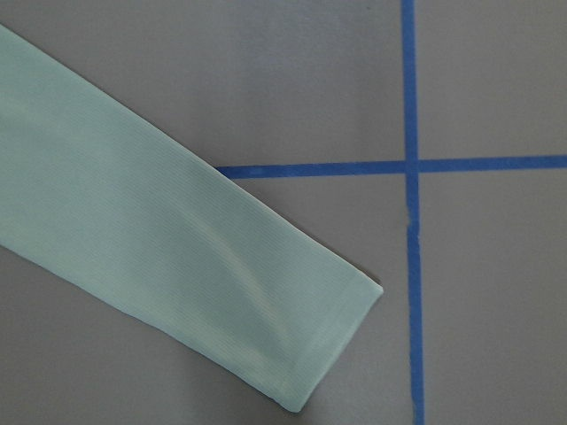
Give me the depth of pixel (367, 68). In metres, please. approx. 0.322m
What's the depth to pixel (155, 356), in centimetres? approx. 33.5cm
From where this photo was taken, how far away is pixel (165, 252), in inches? approx. 13.1in
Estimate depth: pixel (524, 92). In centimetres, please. approx. 31.6cm
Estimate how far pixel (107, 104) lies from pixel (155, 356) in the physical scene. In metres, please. approx. 0.209m
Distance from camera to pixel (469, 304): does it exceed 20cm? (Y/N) Y
